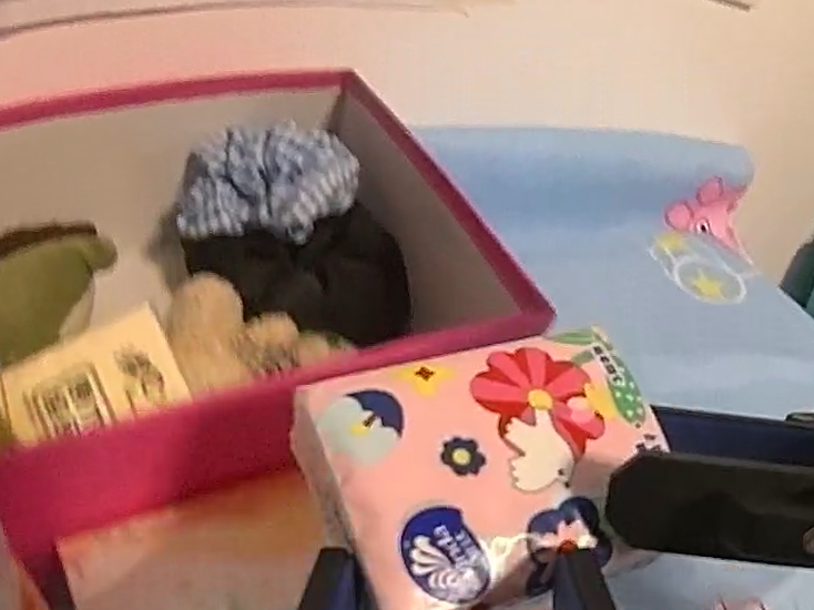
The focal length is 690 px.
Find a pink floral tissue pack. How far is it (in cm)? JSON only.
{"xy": [472, 479], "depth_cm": 12.5}
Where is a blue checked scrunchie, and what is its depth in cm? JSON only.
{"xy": [273, 180], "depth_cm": 27.6}
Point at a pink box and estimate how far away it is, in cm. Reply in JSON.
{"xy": [373, 424], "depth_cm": 12.6}
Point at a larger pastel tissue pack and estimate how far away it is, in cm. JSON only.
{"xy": [217, 590], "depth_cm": 17.1}
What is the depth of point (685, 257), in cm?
48.1
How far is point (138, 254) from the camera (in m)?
0.312
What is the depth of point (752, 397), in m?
0.378
